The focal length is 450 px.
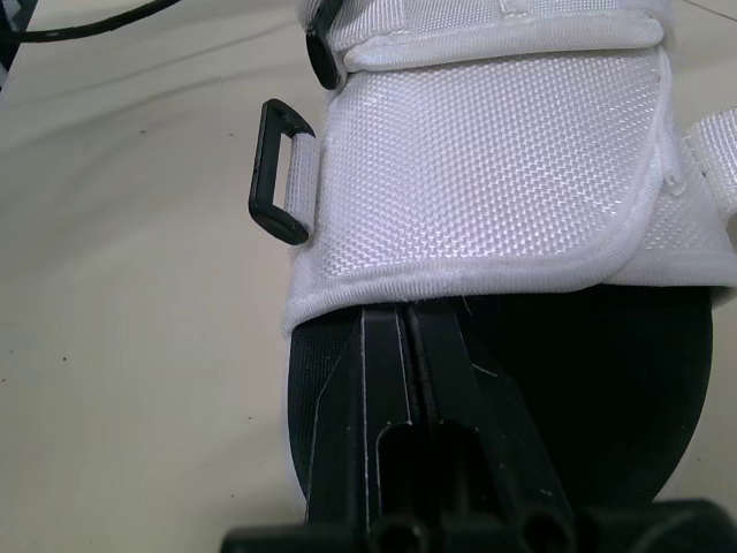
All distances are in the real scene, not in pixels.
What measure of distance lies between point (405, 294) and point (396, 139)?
3.7 cm

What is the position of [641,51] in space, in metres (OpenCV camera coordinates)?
(0.062, -0.052, 0.102)

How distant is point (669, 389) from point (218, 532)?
0.296 ft

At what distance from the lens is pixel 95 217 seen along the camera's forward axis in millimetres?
149

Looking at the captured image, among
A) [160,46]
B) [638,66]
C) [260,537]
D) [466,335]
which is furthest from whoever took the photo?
[160,46]

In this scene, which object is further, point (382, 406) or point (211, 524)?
point (211, 524)

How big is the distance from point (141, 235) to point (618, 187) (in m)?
0.132

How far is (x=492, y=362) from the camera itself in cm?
6.9

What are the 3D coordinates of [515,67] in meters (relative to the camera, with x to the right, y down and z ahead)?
(0.033, -0.048, 0.101)

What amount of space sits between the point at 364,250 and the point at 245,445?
48mm

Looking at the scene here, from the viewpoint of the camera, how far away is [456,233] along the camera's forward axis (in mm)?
84

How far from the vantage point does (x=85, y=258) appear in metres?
0.137

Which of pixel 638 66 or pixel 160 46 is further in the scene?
pixel 160 46

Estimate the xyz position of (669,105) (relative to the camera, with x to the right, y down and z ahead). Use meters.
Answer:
(0.067, -0.038, 0.098)

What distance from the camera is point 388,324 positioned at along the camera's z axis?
7.9cm

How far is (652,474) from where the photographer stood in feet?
0.270

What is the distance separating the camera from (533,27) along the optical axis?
9.8 cm

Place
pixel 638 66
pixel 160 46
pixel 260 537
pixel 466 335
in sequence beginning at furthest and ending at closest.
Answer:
pixel 160 46, pixel 638 66, pixel 466 335, pixel 260 537

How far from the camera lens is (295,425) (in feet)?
0.291

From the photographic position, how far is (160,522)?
0.286 ft

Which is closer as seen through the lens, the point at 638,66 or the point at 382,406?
the point at 382,406

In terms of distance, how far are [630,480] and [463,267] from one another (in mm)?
50

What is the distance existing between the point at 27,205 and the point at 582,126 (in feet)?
0.583
